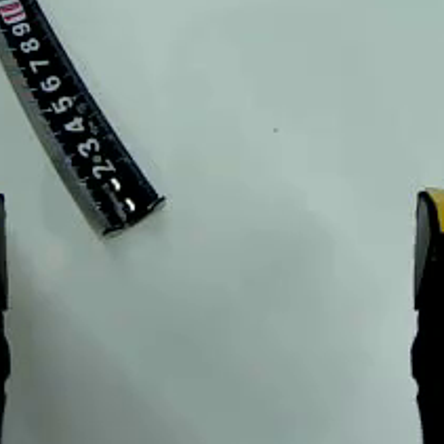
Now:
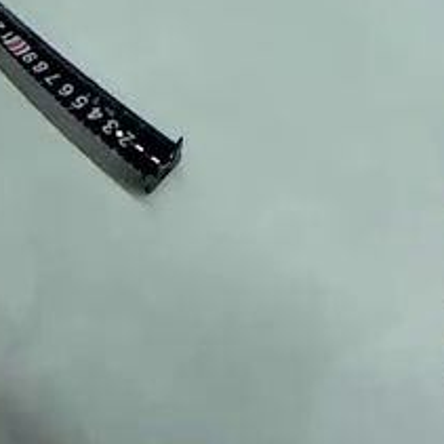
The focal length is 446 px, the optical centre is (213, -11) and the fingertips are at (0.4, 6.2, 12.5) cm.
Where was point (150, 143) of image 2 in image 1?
[129, 183]
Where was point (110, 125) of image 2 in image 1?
[89, 145]
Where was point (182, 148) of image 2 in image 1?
[169, 194]
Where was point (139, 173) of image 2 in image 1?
[105, 217]
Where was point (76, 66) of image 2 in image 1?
[70, 55]
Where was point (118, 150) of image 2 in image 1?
[88, 182]
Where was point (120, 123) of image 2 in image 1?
[102, 146]
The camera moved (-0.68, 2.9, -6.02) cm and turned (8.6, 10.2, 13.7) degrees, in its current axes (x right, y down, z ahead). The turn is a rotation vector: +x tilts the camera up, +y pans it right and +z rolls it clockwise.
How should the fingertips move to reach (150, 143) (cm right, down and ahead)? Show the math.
In image 1: (129, 183)
Lens distortion: large, but it has little effect on this depth
Corrected for the turn = (129, 183) rotated by (-8.6, -10.2, -13.7) degrees = (97, 307)
Disparity in y = 307 - 143 = 164 px
Pixels from centre = 307 - (-11) = 318 px
Depth = (focal length · move down - pixels from centre · move ahead) / disparity = (446 · 2.9 - 318 · (-6.02)) / 164 = (1293.4 - (-1914.36)) / 164 = 3207.76 / 164 = 19.6 cm
Right of the camera ≈ -2.9 cm
Down from the camera ≈ 7.1 cm
Offset = (right, down, depth) - fingertips = (-2.9, 7.1, 19.6) - (0.4, 6.2, 12.5) = (-3.3, 0.9, 7.1) cm
Between the fingers? no
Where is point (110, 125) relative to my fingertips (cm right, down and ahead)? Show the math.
In image 1: (89, 145)
Lens distortion: large, but it has little effect on this depth
Corrected for the turn = (89, 145) rotated by (-8.6, -10.2, -13.7) degrees = (42, 277)
Disparity in y = 277 - 125 = 152 px
Pixels from centre = 277 - (-11) = 288 px
Depth = (focal length · move down - pixels from centre · move ahead) / disparity = (446 · 2.9 - 288 · (-6.02)) / 152 = (1293.4 - (-1733.76)) / 152 = 3027.16 / 152 = 19.9 cm
Right of the camera ≈ -4.8 cm
Down from the camera ≈ 6.4 cm
Offset = (right, down, depth) - fingertips = (-4.8, 6.4, 19.9) - (0.4, 6.2, 12.5) = (-5.2, 0.2, 7.4) cm
Between the fingers? no
